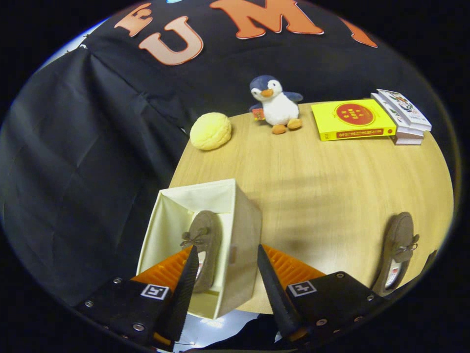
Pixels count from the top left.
Q: Measure the width of the yellow plush bun from the image. I need it in centimeters.
A: Approx. 14.8 cm.
Q: Of the yellow plush bun and the box @ (218, 196), which has the smaller depth?
A: The box.
Q: Using depth, how far is the penguin toy @ (277, 104) from the yellow book @ (349, 119), in centimeters?
A: Approx. 24.0 cm.
